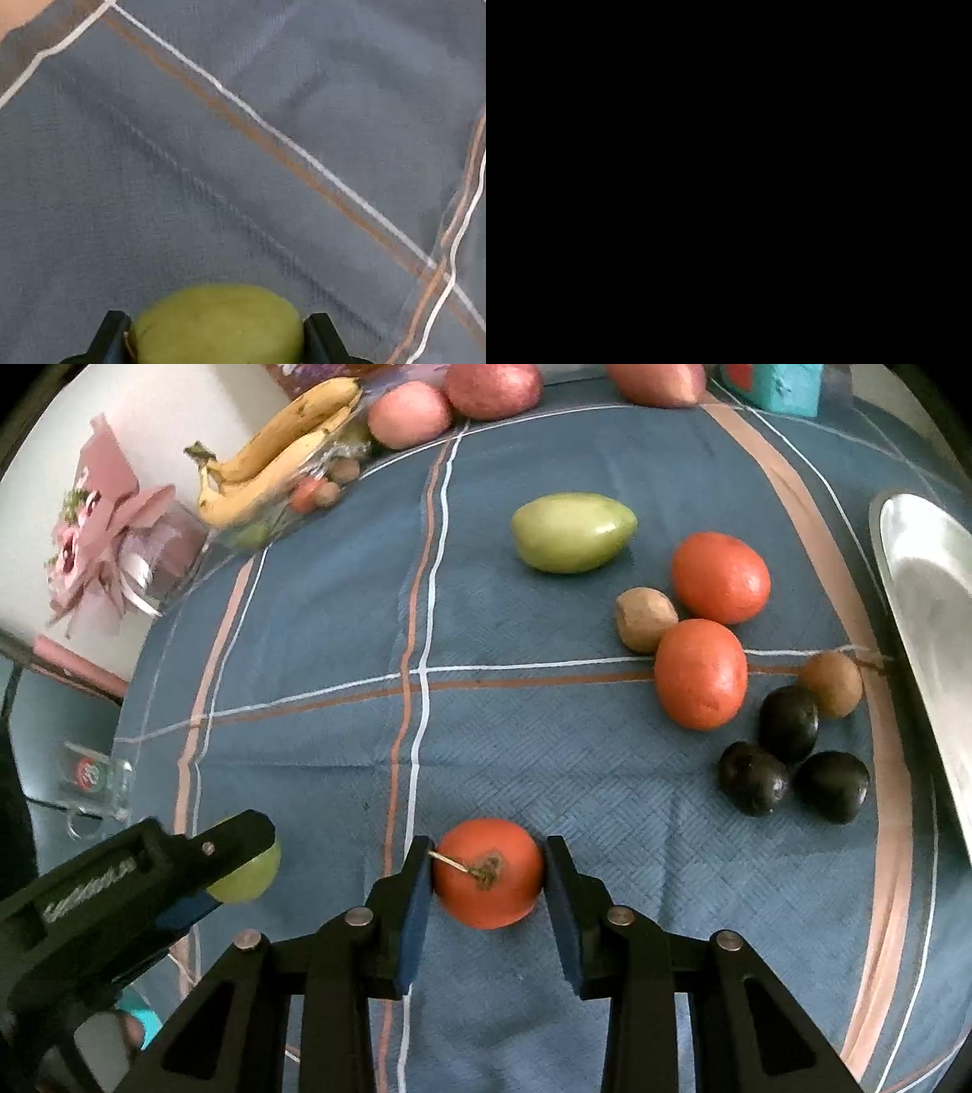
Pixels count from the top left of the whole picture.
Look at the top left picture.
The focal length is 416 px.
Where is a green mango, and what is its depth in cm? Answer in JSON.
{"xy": [217, 349], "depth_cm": 10.0}
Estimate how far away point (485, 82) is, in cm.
21.3
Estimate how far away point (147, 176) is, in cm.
15.1
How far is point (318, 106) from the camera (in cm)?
17.6
